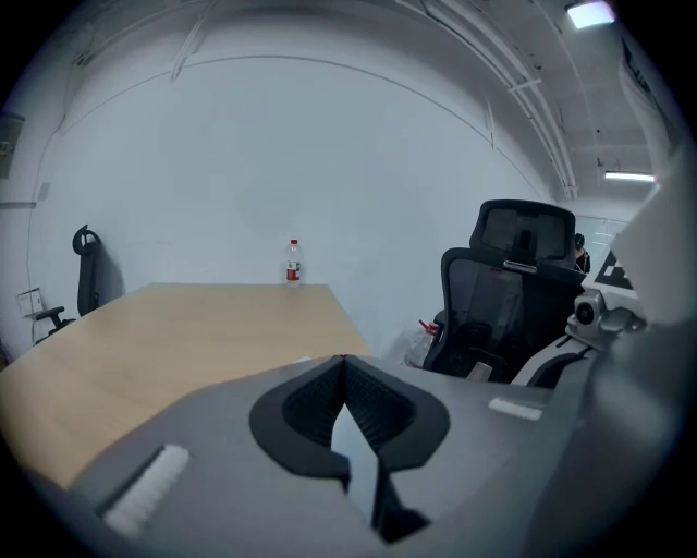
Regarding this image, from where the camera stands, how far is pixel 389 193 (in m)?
0.876

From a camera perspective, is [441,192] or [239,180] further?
[441,192]

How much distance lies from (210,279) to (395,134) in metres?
1.333

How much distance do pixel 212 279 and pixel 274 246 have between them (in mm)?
372

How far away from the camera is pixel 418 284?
3.603 ft

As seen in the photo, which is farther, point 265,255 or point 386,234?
point 386,234

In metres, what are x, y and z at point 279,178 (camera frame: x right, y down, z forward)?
(-0.322, -0.474, 0.694)

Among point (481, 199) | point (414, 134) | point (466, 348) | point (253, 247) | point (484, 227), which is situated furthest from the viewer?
point (481, 199)

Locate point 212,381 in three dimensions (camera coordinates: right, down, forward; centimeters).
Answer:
(-24.3, 19.4, 21.9)

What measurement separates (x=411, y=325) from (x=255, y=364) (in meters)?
1.134

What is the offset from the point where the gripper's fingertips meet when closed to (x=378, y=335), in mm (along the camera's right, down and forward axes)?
(217, 360, 987)

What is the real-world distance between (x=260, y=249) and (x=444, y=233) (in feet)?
3.923

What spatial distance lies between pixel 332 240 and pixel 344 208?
17.9 centimetres

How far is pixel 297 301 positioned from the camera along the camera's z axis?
62.5 cm

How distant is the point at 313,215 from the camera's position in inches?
30.93

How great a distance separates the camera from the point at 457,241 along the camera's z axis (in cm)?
113.5

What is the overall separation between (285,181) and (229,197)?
28.6 cm

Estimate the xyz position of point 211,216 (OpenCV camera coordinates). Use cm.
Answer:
(-64.8, -28.9, 63.8)

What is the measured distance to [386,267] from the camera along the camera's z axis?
0.983 m

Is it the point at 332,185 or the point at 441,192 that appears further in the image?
the point at 441,192

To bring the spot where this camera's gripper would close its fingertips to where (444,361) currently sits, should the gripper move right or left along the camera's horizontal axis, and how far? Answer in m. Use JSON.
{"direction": "right", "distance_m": 0.432}

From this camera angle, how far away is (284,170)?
27.23 inches

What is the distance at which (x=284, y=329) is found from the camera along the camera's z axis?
0.427 metres

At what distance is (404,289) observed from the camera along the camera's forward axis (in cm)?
106.6

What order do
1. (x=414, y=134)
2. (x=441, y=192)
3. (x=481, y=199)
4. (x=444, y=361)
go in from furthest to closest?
1. (x=481, y=199)
2. (x=441, y=192)
3. (x=414, y=134)
4. (x=444, y=361)

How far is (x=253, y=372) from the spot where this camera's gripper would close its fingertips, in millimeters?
278

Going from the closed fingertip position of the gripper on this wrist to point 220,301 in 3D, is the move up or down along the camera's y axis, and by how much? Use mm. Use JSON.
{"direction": "down", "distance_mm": 44}
